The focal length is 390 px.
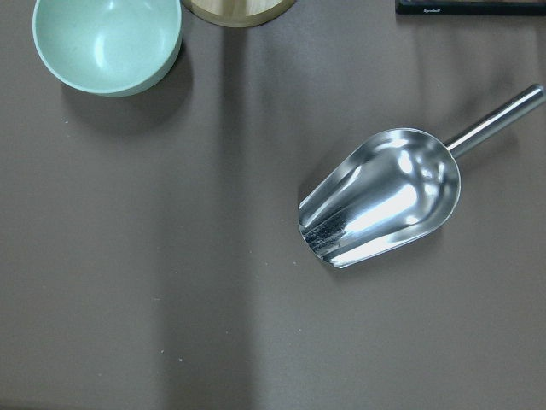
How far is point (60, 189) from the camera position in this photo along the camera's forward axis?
39.3cm

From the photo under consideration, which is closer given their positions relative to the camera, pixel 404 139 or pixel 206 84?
pixel 404 139

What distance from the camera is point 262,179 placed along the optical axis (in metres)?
0.385

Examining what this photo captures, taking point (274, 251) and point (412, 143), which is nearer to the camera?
point (412, 143)

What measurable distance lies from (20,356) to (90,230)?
0.139 metres

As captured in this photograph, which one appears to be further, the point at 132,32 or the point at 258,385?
the point at 132,32

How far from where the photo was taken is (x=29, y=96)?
403mm

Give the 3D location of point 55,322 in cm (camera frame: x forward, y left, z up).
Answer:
(38.3, 21.2, -11.5)

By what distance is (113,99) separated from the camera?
0.399 metres

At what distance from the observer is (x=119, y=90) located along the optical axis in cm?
34.4

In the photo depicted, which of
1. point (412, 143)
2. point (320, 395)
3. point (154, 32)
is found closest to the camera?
point (412, 143)

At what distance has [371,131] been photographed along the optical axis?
0.384 m

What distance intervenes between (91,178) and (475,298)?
1.270 feet

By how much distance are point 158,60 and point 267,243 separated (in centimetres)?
21.0

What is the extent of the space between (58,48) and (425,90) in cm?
35.1

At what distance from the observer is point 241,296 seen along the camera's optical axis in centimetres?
37.7

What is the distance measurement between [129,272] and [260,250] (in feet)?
0.425

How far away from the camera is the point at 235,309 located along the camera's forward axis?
376 mm

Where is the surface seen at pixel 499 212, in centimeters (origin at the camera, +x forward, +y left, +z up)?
(37.3, -21.3, -0.8)

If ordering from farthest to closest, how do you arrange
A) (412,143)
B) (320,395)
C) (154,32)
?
(154,32) > (320,395) > (412,143)

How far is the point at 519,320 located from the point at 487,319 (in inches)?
1.14

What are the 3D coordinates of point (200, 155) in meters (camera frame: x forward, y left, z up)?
(0.390, 0.072, 0.047)

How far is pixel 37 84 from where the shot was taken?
40.4 centimetres
